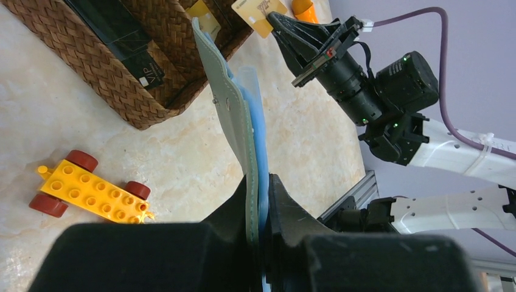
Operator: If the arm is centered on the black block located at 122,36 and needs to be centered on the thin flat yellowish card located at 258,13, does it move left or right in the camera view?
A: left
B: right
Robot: B
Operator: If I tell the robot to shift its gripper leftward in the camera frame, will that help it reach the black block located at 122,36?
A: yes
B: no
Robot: A
